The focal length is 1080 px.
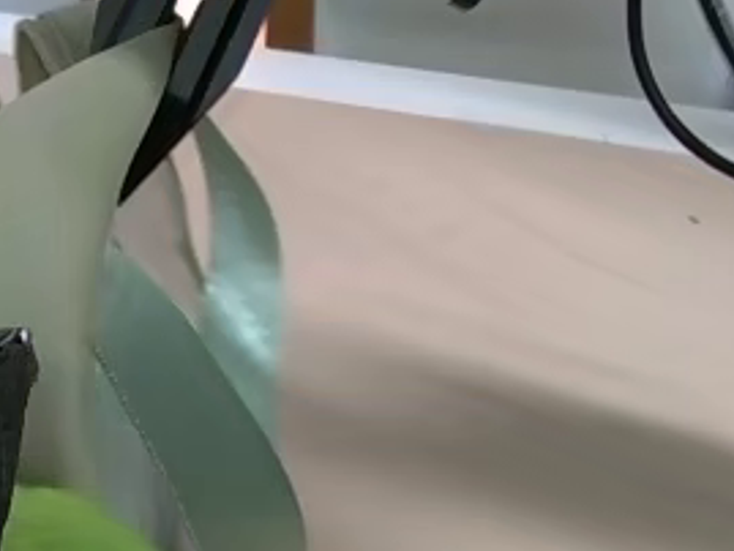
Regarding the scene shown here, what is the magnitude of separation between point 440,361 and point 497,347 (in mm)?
29

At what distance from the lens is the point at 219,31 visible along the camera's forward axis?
0.762 feet

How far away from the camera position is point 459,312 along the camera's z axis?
0.503 m

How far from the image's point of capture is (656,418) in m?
0.444

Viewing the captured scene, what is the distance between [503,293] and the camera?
521mm

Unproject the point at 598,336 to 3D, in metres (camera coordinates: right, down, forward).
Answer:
(0.106, 0.028, 0.494)

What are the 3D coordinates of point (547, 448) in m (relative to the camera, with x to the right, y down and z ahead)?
(0.071, 0.068, 0.421)

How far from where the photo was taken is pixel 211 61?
0.231m

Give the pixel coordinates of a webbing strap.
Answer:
(208, 380)

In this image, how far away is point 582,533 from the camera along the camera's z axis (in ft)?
1.253

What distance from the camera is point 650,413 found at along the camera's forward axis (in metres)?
0.447

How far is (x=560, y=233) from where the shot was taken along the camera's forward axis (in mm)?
580
